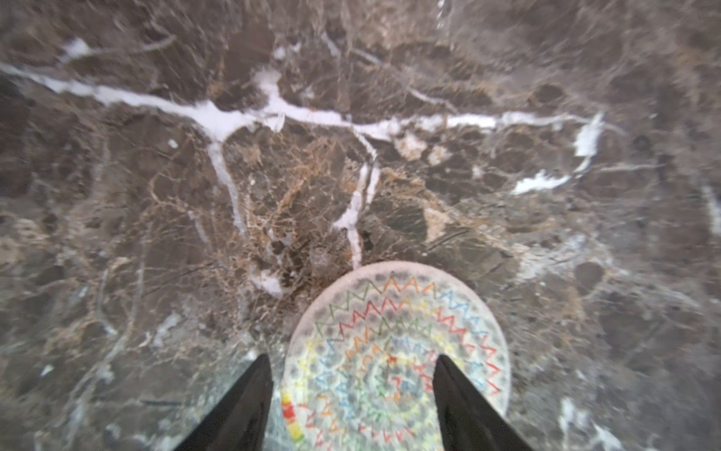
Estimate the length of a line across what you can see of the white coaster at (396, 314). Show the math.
Real size ≈ 10.0 cm
Opposite edges: (286, 356), (508, 356)
Apparent size = 508 - 286 = 222 px
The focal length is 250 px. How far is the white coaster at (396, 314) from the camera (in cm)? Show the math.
Depth = focal length · real size / apparent size = 250 · 10.0 / 222 = 11.3 cm
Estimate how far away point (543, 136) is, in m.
0.121
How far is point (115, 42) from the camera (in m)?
0.101
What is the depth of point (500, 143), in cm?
11.9
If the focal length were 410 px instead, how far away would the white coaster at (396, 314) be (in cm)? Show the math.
Depth = focal length · real size / apparent size = 410 · 10.0 / 222 = 18.5 cm
